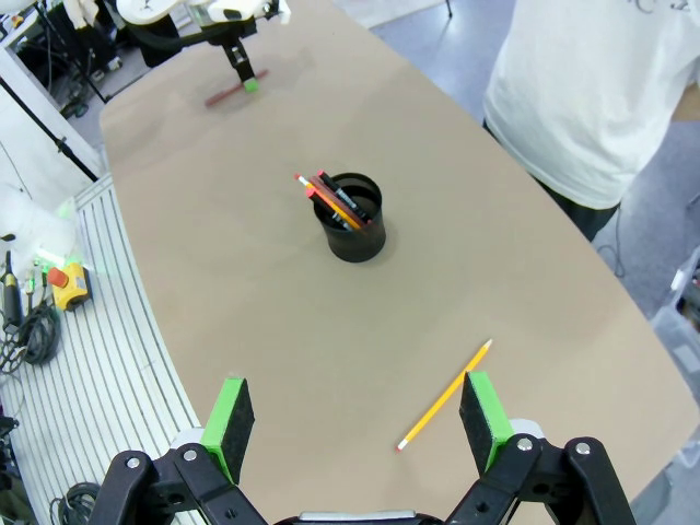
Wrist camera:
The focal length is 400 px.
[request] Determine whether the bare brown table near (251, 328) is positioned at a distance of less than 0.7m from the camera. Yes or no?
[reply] yes
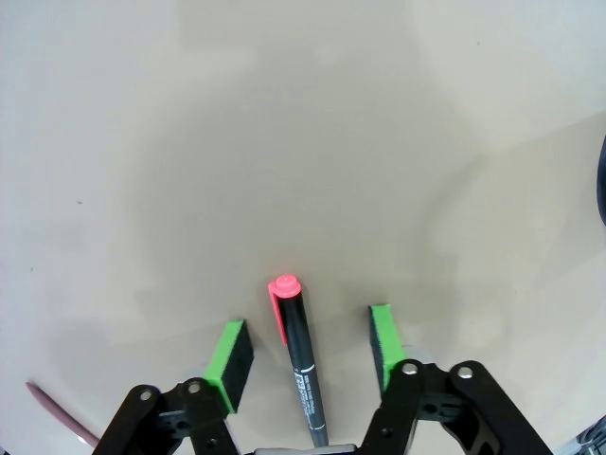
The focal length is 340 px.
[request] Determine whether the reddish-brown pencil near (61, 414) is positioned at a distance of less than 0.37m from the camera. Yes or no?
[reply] yes
